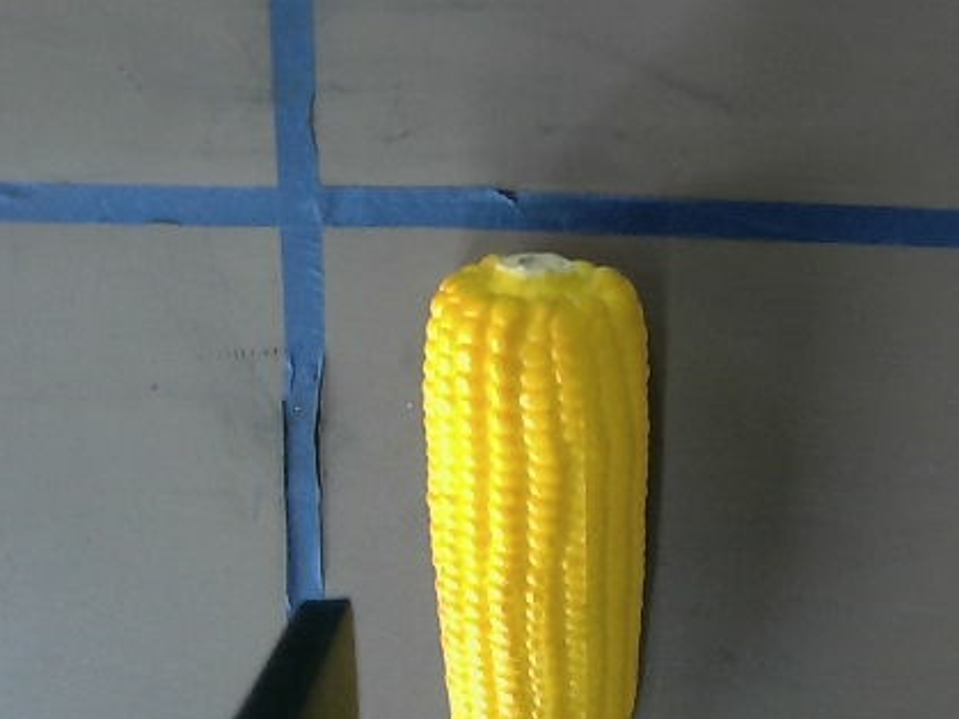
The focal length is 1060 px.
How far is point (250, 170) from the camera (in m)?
0.26
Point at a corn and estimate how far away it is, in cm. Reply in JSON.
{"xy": [539, 337], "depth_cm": 22.4}
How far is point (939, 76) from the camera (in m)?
0.25
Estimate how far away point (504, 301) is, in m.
0.23
